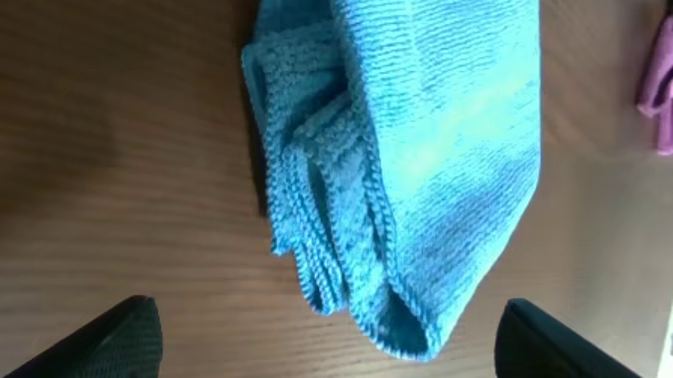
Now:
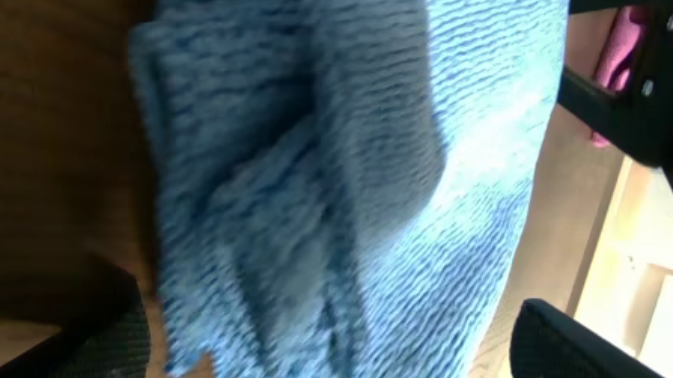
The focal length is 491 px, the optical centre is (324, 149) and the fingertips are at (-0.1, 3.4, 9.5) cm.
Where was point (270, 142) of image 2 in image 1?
[324, 104]
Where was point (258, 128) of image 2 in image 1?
[315, 95]
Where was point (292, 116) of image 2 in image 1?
[336, 91]
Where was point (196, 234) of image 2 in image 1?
[286, 153]
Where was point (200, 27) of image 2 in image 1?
[279, 42]
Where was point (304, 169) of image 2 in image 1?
[344, 115]
